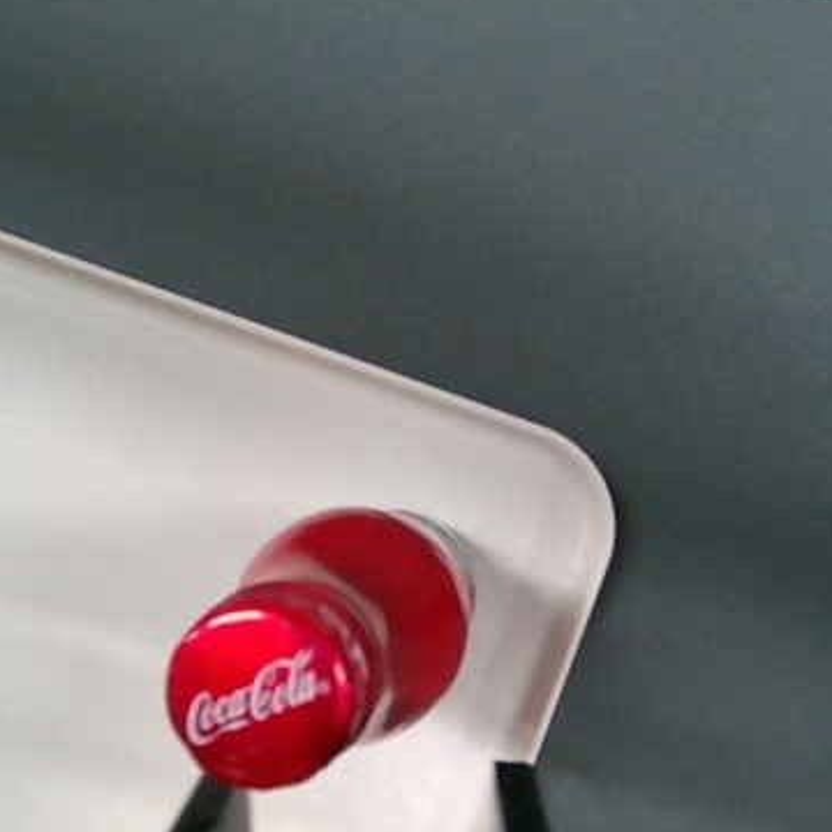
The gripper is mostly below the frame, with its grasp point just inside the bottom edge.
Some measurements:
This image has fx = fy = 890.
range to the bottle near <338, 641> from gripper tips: 48 millimeters.
